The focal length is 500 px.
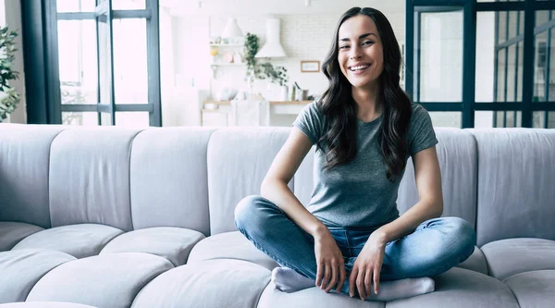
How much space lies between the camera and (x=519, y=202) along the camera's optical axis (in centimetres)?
181

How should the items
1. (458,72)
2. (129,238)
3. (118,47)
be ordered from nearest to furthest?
(129,238)
(458,72)
(118,47)

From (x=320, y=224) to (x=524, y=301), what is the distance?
51 cm

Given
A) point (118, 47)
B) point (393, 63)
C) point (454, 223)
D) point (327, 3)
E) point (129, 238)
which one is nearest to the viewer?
point (454, 223)

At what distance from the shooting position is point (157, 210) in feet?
6.59

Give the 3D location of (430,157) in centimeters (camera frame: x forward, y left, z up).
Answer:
(139, -43, -1)

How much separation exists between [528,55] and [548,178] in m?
1.48

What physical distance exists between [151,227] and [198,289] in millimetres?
773

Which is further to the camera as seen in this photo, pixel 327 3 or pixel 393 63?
pixel 327 3

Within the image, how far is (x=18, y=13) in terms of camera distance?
384 cm

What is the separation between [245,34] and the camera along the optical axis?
8969mm

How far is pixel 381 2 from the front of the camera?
25.1ft

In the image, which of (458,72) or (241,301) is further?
(458,72)

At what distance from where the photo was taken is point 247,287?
1305 mm

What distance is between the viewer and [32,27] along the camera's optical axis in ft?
12.7

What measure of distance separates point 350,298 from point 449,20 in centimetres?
245

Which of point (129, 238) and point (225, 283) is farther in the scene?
point (129, 238)

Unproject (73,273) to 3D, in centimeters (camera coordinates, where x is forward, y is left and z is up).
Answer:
(140, 57, -33)

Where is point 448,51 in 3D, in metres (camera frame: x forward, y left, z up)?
(3.20, -1.09, 0.66)

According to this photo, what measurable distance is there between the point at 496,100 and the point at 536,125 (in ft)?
0.95

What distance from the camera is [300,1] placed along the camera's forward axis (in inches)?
305

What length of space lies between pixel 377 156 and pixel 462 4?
2.08 metres

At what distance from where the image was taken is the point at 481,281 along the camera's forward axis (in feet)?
4.16
